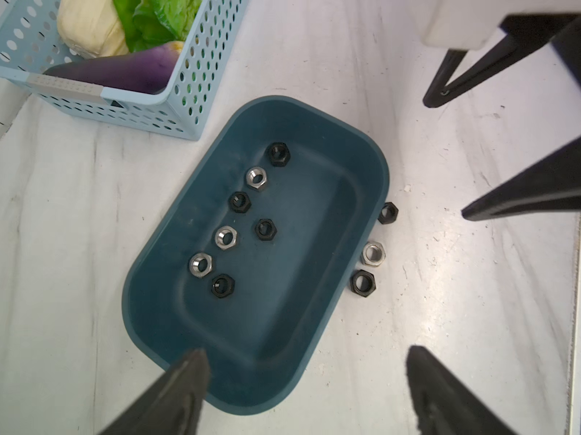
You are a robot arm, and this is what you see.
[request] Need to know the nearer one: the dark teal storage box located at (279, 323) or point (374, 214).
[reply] Point (374, 214).
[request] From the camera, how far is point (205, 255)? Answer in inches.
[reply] Around 10.1 in.
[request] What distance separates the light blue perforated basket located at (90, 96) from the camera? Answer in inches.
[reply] Around 9.1 in.
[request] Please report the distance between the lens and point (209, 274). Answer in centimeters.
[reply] Around 26.0 cm.
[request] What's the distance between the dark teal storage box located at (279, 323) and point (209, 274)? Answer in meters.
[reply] Around 0.087 m.
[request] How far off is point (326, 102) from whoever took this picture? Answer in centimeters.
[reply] Around 30.3 cm.
